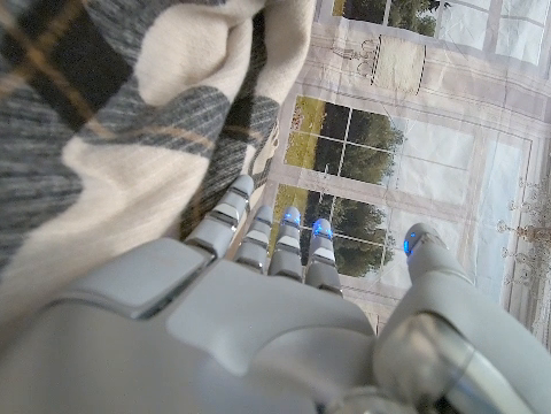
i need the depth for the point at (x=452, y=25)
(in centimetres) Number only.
55.0
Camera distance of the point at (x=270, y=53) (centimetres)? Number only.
22.5
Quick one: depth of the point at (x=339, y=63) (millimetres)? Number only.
577
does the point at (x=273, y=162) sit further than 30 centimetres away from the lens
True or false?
True
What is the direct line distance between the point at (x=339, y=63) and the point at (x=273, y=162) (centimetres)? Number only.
25.8
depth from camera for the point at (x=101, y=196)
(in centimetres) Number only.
11.3
